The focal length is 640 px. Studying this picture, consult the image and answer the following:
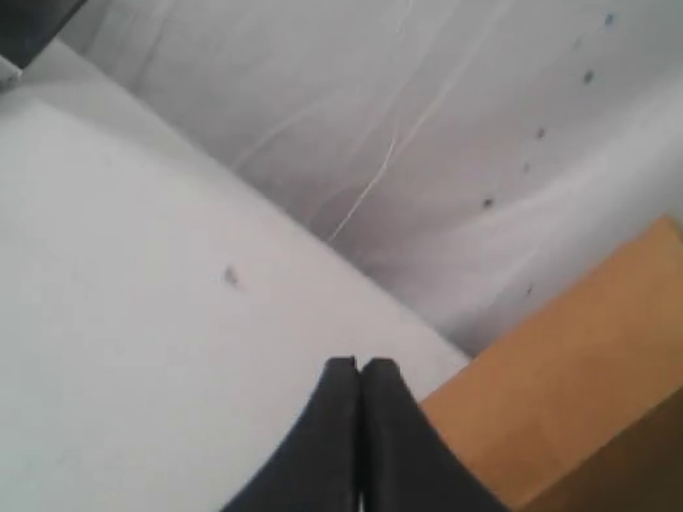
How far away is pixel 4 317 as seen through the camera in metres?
0.38

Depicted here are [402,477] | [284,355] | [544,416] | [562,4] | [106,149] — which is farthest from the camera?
[562,4]

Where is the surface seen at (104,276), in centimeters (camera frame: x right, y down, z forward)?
(-17.0, 1.5, 46.6)

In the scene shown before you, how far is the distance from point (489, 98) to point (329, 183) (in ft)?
0.75

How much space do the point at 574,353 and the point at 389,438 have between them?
1.247 feet

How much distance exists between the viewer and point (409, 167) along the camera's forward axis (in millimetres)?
823

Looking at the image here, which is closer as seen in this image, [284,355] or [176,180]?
[284,355]

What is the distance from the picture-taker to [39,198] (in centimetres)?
48.9

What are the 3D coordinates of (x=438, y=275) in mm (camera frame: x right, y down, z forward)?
(131, 26, 865)

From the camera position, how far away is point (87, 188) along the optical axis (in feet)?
1.78

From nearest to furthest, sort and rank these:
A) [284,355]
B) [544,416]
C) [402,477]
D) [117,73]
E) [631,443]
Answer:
[402,477]
[631,443]
[544,416]
[284,355]
[117,73]

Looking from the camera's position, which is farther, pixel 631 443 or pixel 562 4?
pixel 562 4

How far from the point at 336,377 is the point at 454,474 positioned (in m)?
0.03

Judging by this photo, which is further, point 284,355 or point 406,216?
point 406,216

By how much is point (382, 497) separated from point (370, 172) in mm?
769

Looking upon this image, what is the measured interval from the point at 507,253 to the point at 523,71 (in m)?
0.23

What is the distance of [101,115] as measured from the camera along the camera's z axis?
0.67 metres

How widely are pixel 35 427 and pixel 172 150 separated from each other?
0.43 meters

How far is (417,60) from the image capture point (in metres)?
0.76

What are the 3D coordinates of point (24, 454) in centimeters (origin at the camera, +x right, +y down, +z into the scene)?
(-15.5, 9.7, 32.4)

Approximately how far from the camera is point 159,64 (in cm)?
79.4

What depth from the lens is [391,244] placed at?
870 mm

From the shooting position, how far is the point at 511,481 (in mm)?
424
